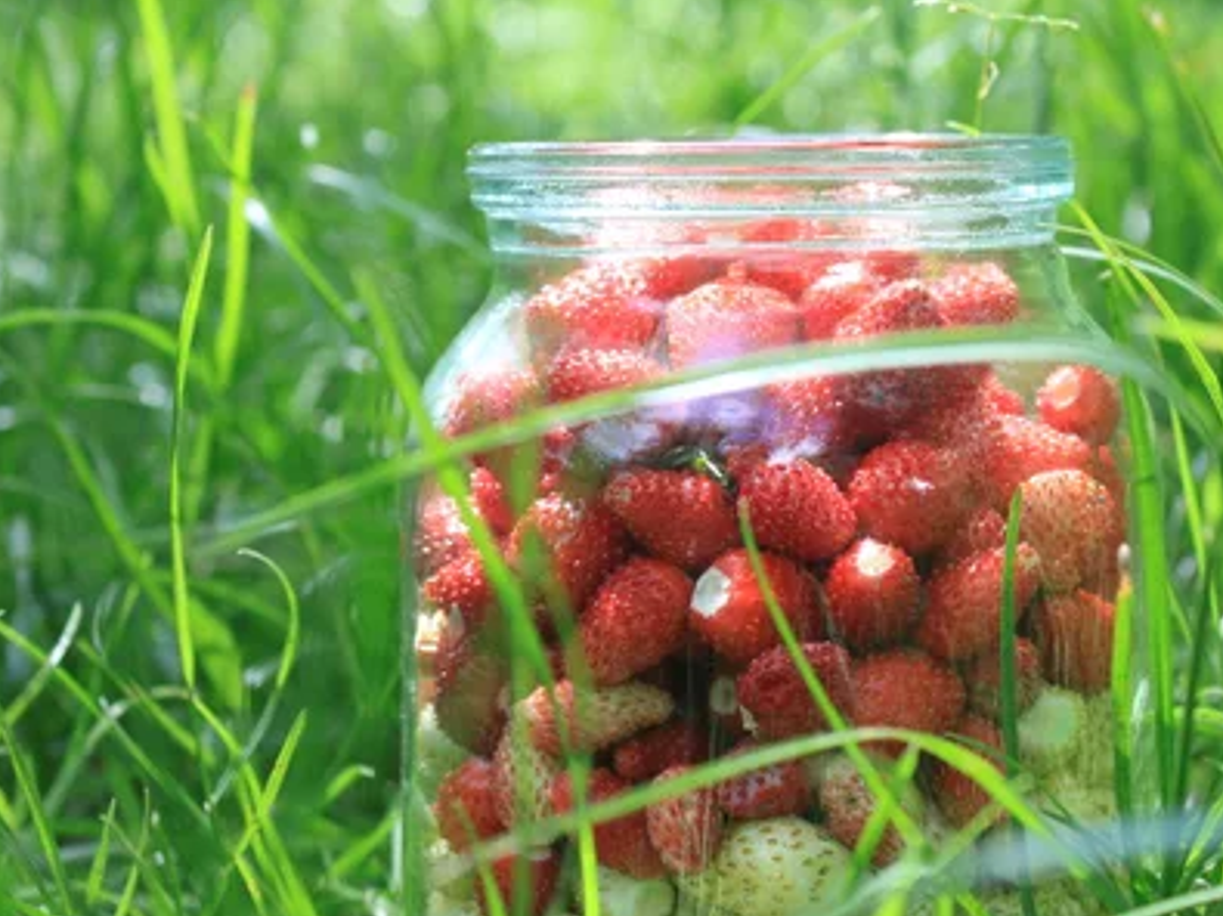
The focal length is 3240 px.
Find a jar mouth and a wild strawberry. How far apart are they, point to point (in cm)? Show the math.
Jar mouth: pixel (772, 177), depth ≈ 45.6 cm
Wild strawberry: pixel (899, 382), depth ≈ 44.9 cm
Offset across the image ≈ 3.4 cm
Depth offset = 45.6 - 44.9 = 0.7 cm
Straight-line distance = sqrt(offset across the image^2 + depth offset^2) = sqrt(3.4^2 + 0.7^2) = 3.5 cm
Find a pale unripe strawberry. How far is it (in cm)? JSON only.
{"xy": [589, 716], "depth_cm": 44.0}
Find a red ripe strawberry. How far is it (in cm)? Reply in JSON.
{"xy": [673, 515], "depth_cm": 44.1}
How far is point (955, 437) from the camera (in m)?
0.447
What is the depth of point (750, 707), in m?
0.439
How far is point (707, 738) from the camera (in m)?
0.442
